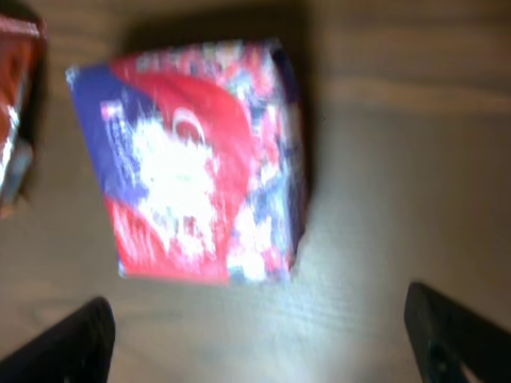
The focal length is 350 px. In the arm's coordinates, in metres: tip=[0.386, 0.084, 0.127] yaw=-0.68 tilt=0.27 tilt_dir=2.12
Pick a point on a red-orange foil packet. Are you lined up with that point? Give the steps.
Red-orange foil packet: at (3, 40)
Going straight down, the gripper lands at: (293, 204)
Gap right in the picture ~ -0.194 m
Gap up in the picture ~ 0.082 m
Picture right, in the arm's axes = (cos(yaw), sin(yaw)) = (cos(-0.68), sin(-0.68)) = (0.778, -0.629)
Picture up, in the arm's axes = (-sin(yaw), cos(yaw)) = (0.629, 0.778)
Move = gap right * picture right + gap up * picture up = -0.194 * (0.778, -0.629) + 0.082 * (0.629, 0.778) = (-0.099, 0.186) m
New position = tip + move = (0.386, 0.084) + (-0.099, 0.186) = (0.287, 0.270) m
Length of the move = sqrt((-0.099)**2 + 0.186**2) = 0.211 m
Lined up (within 0.02 m)? 0.211 >= 0.02, so no
